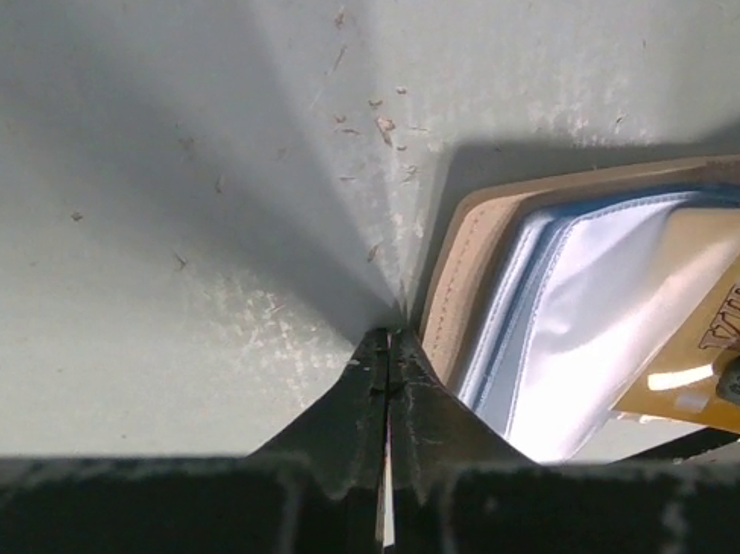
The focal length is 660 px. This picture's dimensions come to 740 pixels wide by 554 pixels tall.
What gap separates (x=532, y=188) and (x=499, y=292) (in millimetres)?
24

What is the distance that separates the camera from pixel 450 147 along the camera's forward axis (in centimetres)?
11.5

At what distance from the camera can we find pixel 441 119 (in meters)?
0.110

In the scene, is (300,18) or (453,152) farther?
(453,152)

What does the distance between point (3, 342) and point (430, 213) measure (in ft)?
0.264

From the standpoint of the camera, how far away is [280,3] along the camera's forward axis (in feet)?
0.289

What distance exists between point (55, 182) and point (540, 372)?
114mm

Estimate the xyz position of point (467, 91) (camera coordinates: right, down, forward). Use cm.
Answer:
(1.6, -3.1, 10.8)

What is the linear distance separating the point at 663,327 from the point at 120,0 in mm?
139

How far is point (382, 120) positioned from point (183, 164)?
0.106 ft

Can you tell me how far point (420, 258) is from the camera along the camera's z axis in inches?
5.27

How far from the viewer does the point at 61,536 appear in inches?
1.29

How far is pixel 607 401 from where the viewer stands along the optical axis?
0.582 ft

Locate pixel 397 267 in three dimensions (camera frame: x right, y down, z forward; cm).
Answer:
(0.6, -0.2, 13.4)

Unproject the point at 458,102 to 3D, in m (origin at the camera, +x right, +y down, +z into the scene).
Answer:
(0.015, -0.029, 0.108)

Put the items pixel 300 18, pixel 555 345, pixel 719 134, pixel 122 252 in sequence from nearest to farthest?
pixel 300 18 → pixel 122 252 → pixel 719 134 → pixel 555 345

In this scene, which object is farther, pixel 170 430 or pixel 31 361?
pixel 170 430

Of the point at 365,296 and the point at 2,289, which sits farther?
the point at 365,296

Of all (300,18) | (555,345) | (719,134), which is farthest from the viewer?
(555,345)

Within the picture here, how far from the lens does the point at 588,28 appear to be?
0.344ft

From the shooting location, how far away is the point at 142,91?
0.092m

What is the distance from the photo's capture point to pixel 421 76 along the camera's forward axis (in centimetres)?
10.3
